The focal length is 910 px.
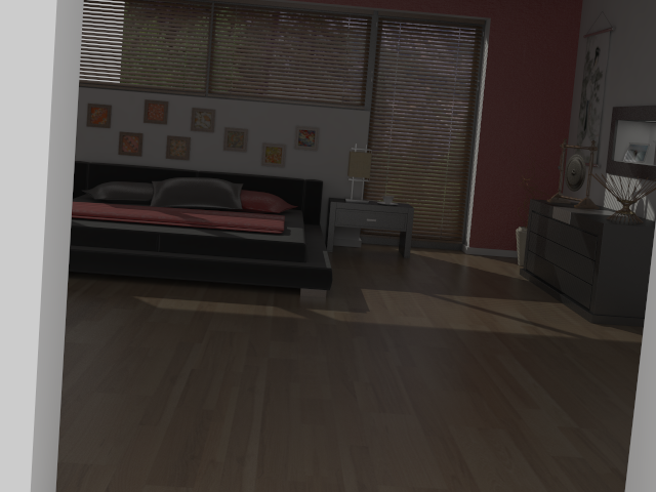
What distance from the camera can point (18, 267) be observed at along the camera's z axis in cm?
165

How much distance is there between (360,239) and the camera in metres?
8.11

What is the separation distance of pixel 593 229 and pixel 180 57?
4123 mm

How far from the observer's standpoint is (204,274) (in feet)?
18.2

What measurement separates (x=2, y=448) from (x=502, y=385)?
2.67 m

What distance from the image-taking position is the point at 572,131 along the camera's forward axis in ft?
26.2

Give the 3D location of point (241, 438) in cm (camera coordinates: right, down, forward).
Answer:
(-29, 64, 308)

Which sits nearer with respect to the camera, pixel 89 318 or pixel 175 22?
pixel 89 318

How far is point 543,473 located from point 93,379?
174cm

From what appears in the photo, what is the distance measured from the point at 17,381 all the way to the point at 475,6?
689cm

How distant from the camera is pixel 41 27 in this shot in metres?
1.59

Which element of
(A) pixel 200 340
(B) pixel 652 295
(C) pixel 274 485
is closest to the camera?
(B) pixel 652 295

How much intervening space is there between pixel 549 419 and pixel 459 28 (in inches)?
209

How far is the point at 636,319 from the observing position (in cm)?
552

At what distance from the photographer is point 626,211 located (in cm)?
571

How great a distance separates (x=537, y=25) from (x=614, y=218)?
273 cm

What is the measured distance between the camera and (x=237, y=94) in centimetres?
809

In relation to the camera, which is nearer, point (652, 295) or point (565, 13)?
point (652, 295)

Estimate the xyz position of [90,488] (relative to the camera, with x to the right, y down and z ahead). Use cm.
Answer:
(-67, 68, 258)

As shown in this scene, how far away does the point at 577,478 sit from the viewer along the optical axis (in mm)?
2968

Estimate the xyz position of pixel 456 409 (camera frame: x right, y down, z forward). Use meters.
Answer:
(0.50, 0.64, 3.59)

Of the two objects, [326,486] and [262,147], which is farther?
[262,147]

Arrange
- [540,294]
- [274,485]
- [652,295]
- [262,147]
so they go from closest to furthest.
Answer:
[652,295], [274,485], [540,294], [262,147]
